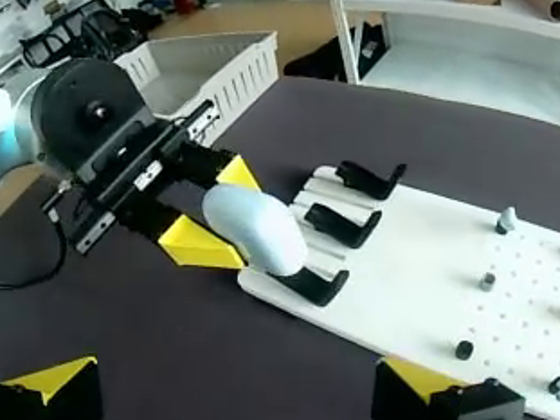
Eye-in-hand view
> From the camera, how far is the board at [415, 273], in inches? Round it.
Close to 11 inches.
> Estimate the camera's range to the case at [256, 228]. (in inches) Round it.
About 7 inches.
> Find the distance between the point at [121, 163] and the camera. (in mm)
Close to 233 millimetres.
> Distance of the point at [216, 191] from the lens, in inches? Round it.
It's roughly 7 inches from the lens.
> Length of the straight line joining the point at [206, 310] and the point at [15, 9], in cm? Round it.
Best guess: 460 centimetres.
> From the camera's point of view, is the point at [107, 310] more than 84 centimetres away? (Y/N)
N
